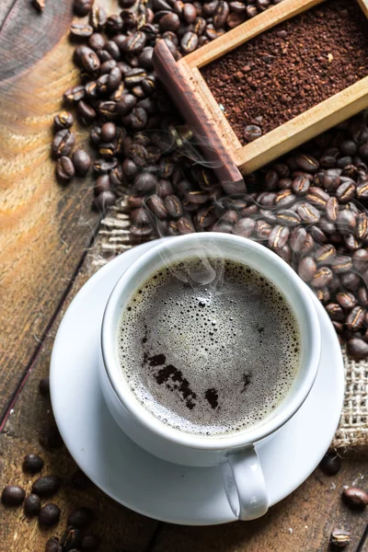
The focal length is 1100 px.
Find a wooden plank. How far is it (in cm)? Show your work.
Pixel: (193, 112)
Opposite edges: (156, 44), (232, 180)
Apparent size = sqrt((232 - 156)^2 + (180 - 44)^2) = 156 px
Actual size ≈ 8.1 cm
Distance from the camera = focal length * actual size / apparent size = 1100 * 8.1 / 156 = 57.1 cm
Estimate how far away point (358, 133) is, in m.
0.597
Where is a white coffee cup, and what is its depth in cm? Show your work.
Pixel: (186, 442)
Opposite edges: (202, 233), (238, 517)
Apparent size = sqrt((238 - 202)^2 + (517 - 233)^2) = 286 px
Actual size ≈ 12.6 cm
Distance from the camera = focal length * actual size / apparent size = 1100 * 12.6 / 286 = 48.5 cm
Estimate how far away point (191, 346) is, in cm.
50.7
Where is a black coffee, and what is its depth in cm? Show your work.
Pixel: (209, 346)
Opposite edges: (124, 311), (293, 379)
Apparent size = sqrt((293 - 124)^2 + (379 - 311)^2) = 182 px
Actual size ≈ 8.4 cm
Distance from the camera = focal length * actual size / apparent size = 1100 * 8.4 / 182 = 50.8 cm
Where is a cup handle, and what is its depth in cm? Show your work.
Pixel: (245, 484)
Opposite edges: (240, 452), (251, 519)
Apparent size = sqrt((251 - 240)^2 + (519 - 452)^2) = 68 px
Actual size ≈ 2.9 cm
Distance from the camera = focal length * actual size / apparent size = 1100 * 2.9 / 68 = 46.9 cm
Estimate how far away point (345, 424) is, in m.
0.572
